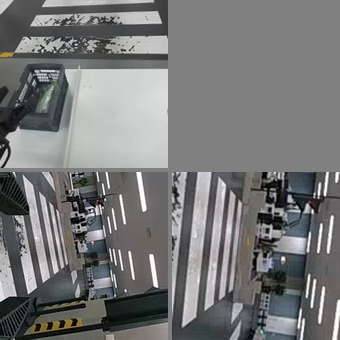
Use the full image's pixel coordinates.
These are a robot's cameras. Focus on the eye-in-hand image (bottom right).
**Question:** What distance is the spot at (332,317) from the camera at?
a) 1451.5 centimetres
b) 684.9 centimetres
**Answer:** b

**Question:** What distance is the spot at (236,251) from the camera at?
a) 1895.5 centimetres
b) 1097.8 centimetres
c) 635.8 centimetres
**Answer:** c

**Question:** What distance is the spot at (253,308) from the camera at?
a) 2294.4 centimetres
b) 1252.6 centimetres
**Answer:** b

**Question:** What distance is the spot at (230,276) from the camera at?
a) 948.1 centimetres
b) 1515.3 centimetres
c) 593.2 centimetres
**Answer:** c

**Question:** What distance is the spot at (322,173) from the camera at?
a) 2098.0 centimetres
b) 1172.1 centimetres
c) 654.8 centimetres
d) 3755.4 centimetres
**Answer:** b

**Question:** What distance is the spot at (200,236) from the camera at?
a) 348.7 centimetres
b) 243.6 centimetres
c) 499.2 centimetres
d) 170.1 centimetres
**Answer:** a

